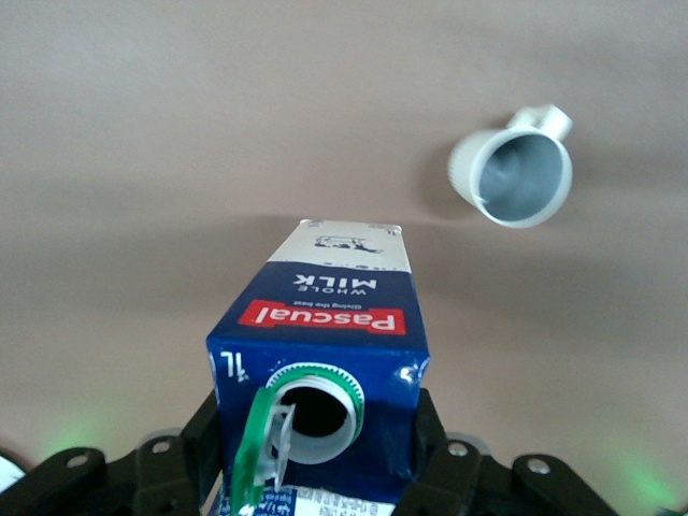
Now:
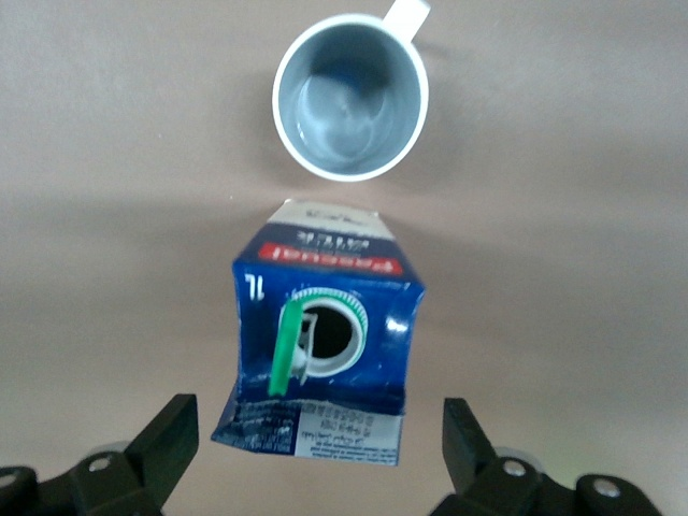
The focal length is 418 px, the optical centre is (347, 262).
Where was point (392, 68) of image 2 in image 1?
[532, 146]
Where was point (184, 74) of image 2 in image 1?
[373, 139]
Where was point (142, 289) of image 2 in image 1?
hidden
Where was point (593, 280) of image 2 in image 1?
[649, 282]
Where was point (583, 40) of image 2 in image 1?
[653, 116]
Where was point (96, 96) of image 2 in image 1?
[310, 153]
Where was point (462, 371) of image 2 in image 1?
[549, 347]
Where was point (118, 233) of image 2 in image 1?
hidden
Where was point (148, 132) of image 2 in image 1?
[343, 178]
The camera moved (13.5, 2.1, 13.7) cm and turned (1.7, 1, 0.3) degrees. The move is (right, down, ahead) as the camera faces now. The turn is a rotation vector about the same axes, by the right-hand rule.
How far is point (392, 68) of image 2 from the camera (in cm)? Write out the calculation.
Match in image 1: (532, 146)
Lens distortion: small
Without the rotation = (532, 146) rotated by (-1.7, -1, -0.3) degrees = (521, 159)
Parallax in x = 521 - 392 = 129 px
Pixels from centre = 521 - 347 = 174 px
Depth = (focal length × move right - pixels from centre × move ahead) / parallax = (418 × 13.5 - 174 × 13.7) / 129 = (5643 - 2383.8) / 129 = 3259.2 / 129 = 25.3 cm
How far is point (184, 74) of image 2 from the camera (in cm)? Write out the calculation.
Match in image 1: (373, 139)
Lens distortion: small
Without the rotation = (373, 139) rotated by (-1.7, -1, -0.3) degrees = (365, 152)
Parallax in x = 365 - 184 = 181 px
Pixels from centre = 365 - 347 = 18 px
Depth = (focal length × move right - pixels from centre × move ahead) / parallax = (418 × 13.5 - 18 × 13.7) / 181 = (5643 - 246.6) / 181 = 5396.4 / 181 = 29.8 cm
